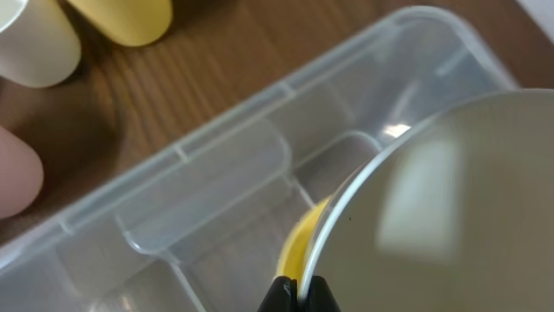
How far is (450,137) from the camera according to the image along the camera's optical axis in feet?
0.373

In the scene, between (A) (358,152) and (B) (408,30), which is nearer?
(B) (408,30)

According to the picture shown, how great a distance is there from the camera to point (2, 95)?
29.3 centimetres

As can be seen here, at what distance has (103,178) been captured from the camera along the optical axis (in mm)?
282

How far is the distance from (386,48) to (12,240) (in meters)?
0.276

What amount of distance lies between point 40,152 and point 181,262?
5.21 inches

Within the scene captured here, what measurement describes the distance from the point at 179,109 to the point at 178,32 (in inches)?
2.56

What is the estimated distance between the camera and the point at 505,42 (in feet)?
1.041

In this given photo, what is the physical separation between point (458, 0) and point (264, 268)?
0.278 m

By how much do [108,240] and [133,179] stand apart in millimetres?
44

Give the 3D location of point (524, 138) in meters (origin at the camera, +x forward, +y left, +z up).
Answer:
(0.116, -0.078, 0.006)

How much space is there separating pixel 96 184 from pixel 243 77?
5.33 inches

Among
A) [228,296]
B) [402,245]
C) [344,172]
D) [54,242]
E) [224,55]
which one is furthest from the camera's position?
[224,55]

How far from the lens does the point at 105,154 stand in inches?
11.25

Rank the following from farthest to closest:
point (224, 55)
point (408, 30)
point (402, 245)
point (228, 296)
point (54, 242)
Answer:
point (224, 55), point (228, 296), point (408, 30), point (54, 242), point (402, 245)

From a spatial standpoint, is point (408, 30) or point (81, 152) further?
point (81, 152)

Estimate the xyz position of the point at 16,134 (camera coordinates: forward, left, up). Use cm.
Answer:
(28.7, 19.1, 1.5)

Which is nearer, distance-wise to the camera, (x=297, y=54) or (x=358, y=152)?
(x=358, y=152)

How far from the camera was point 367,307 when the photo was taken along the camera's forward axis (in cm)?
11.5

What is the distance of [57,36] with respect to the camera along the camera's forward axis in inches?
10.15

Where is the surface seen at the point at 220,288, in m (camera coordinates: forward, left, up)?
(0.264, 0.039, -0.092)

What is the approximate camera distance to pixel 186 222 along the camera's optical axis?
0.180 meters

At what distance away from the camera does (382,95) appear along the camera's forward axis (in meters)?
0.232
